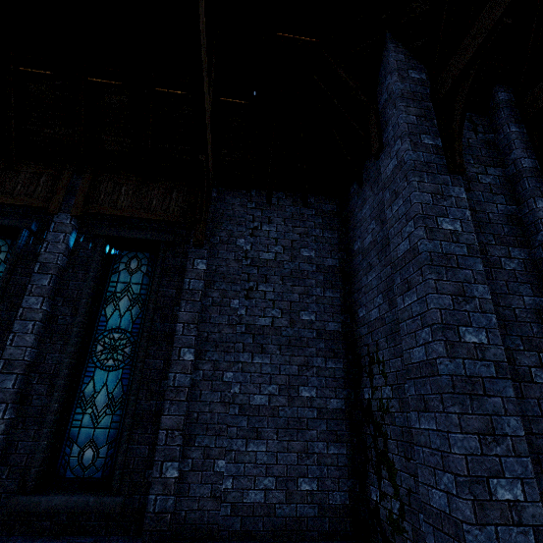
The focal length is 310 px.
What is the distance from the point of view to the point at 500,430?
325 cm

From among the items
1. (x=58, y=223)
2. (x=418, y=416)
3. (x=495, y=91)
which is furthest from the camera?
(x=58, y=223)

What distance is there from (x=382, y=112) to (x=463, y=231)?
2.78m

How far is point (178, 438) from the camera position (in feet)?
18.4

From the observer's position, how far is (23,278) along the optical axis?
658 cm

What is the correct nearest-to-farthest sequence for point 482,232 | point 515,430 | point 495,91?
point 515,430 < point 482,232 < point 495,91

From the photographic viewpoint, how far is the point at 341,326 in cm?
691

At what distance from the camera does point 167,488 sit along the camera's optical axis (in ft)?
17.4

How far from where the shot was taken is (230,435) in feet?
19.0

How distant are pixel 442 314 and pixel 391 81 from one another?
13.6 feet

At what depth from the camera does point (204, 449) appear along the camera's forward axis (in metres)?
5.67

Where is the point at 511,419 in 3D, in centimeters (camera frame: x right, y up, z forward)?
(251, -156, 331)

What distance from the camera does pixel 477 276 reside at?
395 centimetres

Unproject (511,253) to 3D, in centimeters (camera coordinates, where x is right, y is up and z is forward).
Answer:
(345, 25, 453)

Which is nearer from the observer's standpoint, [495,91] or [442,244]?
[442,244]

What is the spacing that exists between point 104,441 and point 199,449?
6.05 ft

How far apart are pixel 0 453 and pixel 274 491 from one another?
4723 mm

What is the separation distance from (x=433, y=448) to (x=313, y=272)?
4.39m

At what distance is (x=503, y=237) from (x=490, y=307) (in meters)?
1.47

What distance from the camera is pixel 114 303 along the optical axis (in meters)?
6.86

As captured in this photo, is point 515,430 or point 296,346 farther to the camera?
point 296,346

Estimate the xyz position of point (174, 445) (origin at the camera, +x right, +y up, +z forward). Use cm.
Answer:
(-172, -308, 557)

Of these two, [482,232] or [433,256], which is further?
[482,232]
